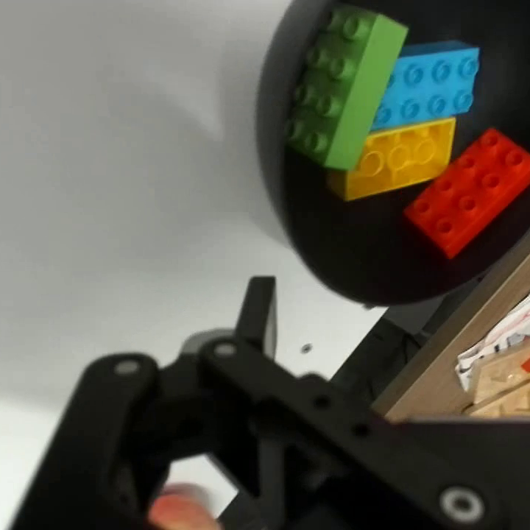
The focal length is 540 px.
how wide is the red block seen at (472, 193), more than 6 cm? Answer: no
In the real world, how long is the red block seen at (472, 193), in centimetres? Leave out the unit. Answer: 6.4
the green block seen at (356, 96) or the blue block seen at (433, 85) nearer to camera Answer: green block
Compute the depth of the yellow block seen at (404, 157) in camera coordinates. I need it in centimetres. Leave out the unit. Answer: 26.4
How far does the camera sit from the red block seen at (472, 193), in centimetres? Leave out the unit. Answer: 27.5
